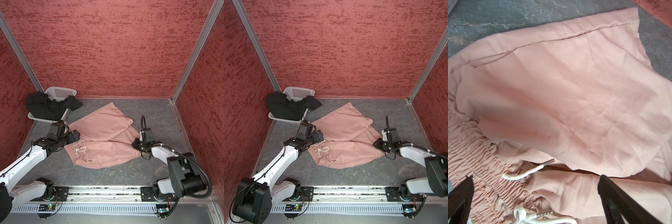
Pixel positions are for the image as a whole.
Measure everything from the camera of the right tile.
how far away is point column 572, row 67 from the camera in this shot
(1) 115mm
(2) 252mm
2
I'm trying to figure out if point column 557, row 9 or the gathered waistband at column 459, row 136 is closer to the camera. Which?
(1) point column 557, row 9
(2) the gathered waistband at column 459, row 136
2
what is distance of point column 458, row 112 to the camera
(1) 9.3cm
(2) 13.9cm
2
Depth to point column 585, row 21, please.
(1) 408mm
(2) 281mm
2
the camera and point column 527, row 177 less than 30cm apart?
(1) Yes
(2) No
1
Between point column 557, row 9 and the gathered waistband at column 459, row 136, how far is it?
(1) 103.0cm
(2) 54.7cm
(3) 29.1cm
3
